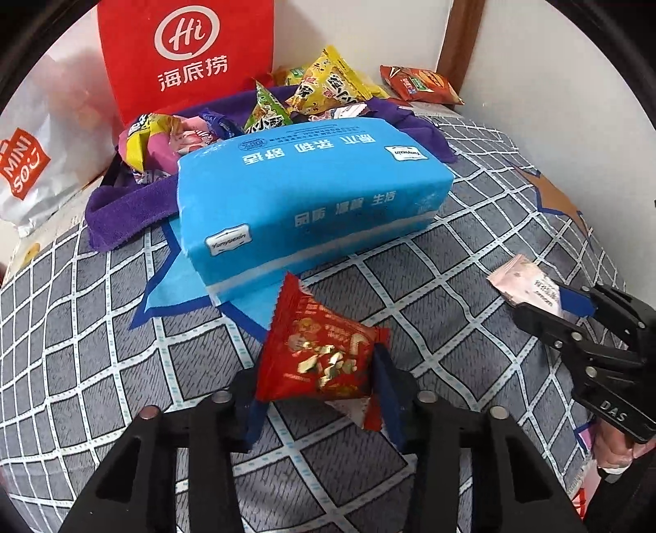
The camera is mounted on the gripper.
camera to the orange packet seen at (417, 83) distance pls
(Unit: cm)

Looks like 36.4 cm.

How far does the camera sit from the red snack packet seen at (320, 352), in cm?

9.4 cm or so.

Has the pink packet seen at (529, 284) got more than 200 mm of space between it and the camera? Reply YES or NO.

NO.

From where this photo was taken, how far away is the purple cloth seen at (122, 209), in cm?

Estimated at 13.4 cm.

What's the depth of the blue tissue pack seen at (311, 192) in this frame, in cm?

Maybe 10.6 cm.

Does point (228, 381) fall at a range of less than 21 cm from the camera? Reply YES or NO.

YES.

